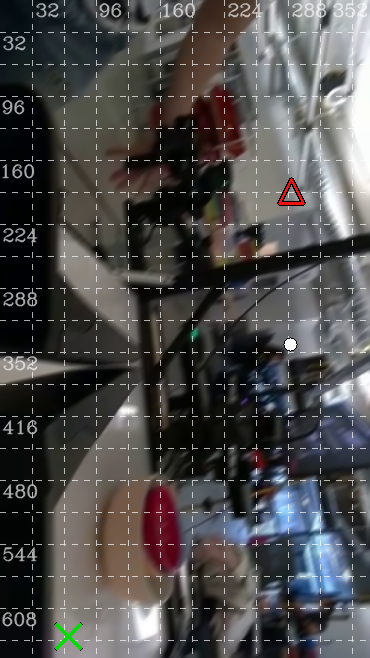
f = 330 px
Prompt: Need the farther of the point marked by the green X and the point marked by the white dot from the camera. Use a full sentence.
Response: Between the point marked by the green X and the point marked by the white dot, the one lying at greater depth is the point marked by the white dot.

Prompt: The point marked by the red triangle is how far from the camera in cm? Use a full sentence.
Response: In camera coordinates, the point marked by the red triangle has a depth of 441 centimeters.

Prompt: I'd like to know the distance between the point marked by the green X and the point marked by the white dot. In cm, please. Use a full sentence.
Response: The distance separating the point marked by the green X and the point marked by the white dot is roughly 450 centimeters.

